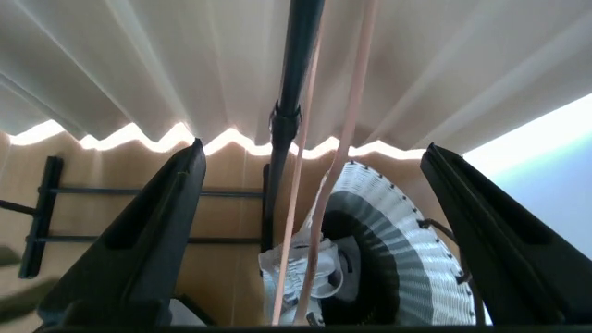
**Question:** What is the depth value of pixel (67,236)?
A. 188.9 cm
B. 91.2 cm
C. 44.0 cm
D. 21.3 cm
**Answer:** B.

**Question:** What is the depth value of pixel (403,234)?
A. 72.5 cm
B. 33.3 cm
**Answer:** A.

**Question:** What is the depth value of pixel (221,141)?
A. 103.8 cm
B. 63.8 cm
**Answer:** A.

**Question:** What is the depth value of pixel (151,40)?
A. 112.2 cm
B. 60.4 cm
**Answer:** B.

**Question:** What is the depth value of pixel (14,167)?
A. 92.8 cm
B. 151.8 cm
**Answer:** A.

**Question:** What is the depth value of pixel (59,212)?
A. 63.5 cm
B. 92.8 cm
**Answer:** B.

